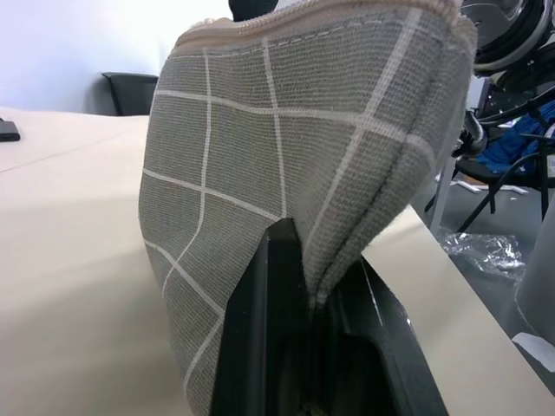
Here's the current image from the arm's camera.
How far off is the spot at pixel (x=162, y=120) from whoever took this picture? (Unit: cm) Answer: 16.3 cm
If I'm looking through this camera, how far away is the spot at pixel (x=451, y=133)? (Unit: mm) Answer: 67 mm
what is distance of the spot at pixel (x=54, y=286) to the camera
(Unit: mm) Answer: 179 mm
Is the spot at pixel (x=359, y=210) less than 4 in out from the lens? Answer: Yes
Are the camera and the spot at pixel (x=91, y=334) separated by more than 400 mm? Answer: No
